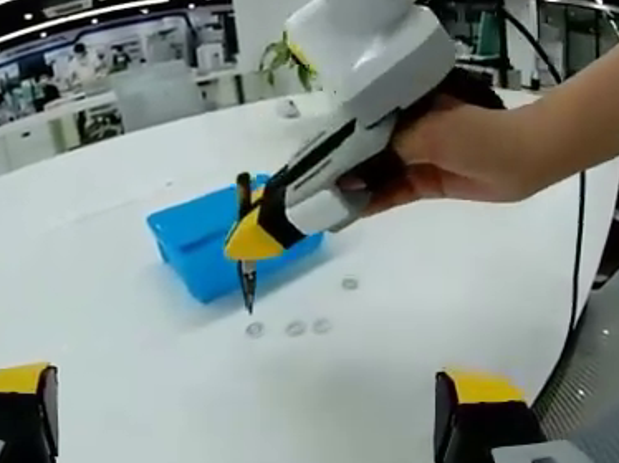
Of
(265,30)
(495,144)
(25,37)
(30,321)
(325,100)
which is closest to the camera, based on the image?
(495,144)

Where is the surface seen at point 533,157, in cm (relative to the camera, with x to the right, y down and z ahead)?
(11.6, -3.4, 14.9)

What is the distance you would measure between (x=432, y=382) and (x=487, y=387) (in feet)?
0.525

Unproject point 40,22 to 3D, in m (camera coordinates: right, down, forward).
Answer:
(-3.755, -3.002, 3.205)

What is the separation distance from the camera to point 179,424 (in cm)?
20.5

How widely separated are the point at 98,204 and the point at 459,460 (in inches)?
24.09

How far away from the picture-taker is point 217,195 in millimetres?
407

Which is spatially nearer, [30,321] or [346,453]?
[346,453]

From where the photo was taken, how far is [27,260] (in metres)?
0.371

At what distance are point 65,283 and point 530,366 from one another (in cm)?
47.7

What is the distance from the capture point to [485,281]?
32.2 centimetres

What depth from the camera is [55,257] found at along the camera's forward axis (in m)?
0.379

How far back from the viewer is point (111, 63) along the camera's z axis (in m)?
4.041

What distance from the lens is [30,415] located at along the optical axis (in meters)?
0.055

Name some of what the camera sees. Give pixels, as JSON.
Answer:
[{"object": "container", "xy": [201, 247]}]

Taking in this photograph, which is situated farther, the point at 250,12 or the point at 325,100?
the point at 250,12

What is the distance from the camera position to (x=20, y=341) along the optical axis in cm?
24.8

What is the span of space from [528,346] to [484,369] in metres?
0.052
